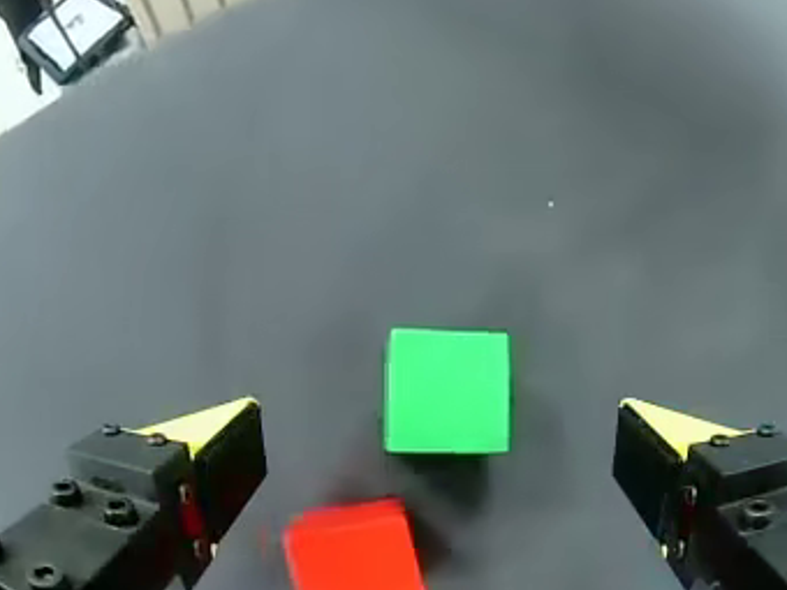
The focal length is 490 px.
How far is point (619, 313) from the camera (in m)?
0.16
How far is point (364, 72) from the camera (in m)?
0.18
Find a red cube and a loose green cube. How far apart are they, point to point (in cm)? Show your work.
Red cube: pixel (352, 568), depth ≈ 9.3 cm
Loose green cube: pixel (445, 392), depth ≈ 11.2 cm
Offset across the image ≈ 4.5 cm
Depth offset = 11.2 - 9.3 = 1.9 cm
Straight-line distance = √(offset across the image² + depth offset²) = √(4.5² + 1.9²) = 4.9 cm
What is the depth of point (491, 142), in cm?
17.6
